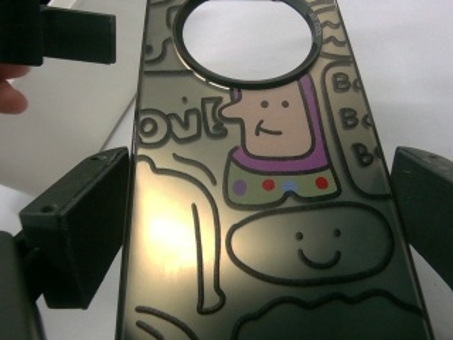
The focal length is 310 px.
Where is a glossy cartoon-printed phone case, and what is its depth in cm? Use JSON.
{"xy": [266, 255], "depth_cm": 7.4}
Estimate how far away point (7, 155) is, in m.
0.242
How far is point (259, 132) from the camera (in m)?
0.087
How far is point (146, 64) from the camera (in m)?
0.099
